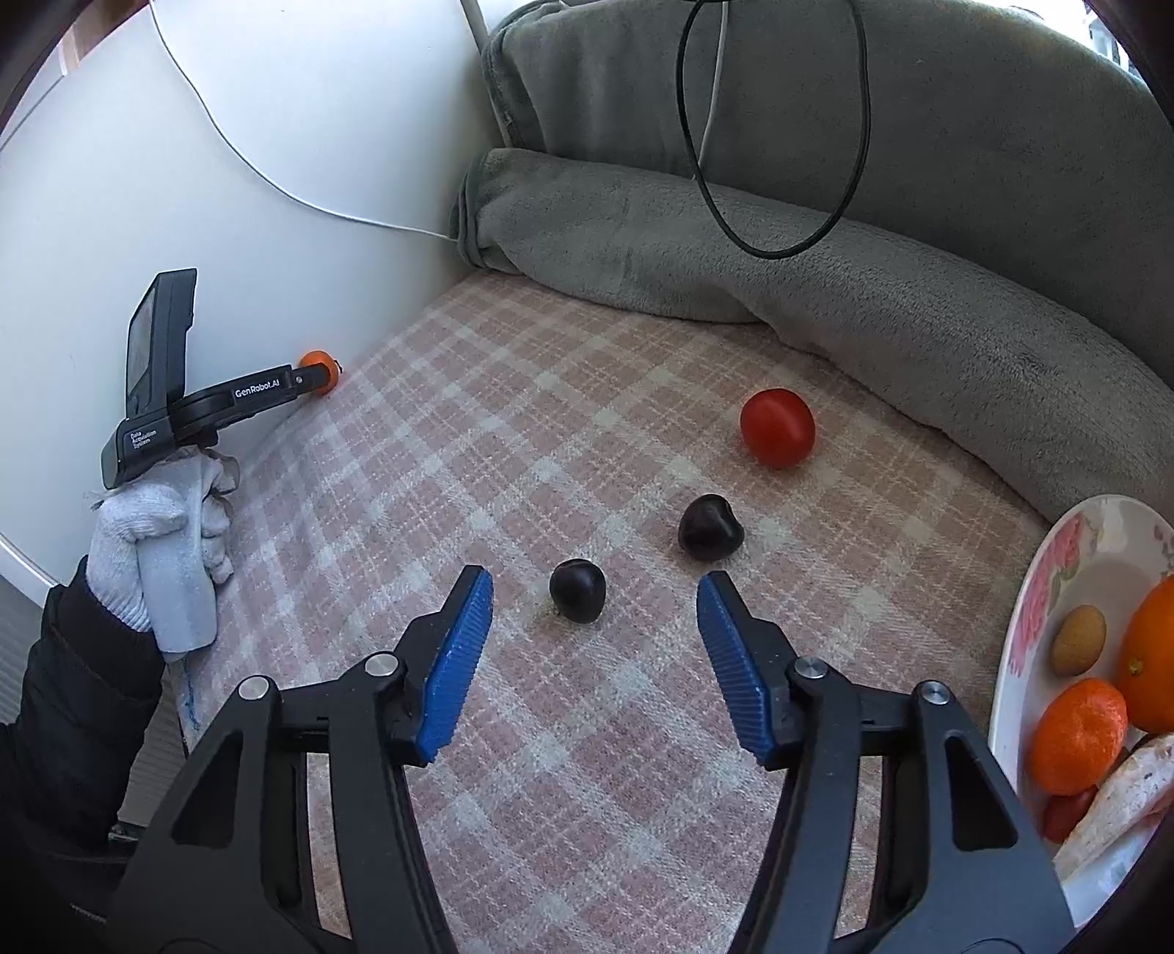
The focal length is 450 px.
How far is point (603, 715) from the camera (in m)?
0.139
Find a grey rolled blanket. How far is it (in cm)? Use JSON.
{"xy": [685, 263], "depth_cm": 22.2}
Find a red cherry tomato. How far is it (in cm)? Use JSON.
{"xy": [776, 428], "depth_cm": 16.7}
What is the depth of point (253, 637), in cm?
18.4
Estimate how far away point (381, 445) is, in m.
0.252
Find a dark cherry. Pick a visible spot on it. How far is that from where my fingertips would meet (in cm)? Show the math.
Where the fingertips would meet: pixel (593, 588), depth ≈ 12.9 cm
Dark cherry: pixel (578, 589), depth ≈ 15.1 cm
Forward = object depth - fingertip depth = 15.1 - 12.9 = 2.2 cm
Right of the fingertips ≈ -0.5 cm
Down from the fingertips ≈ 0.7 cm
Distance = √(forward² + right² + down²) = √(2.2² + (-0.5)² + 0.7²) = 2.4 cm
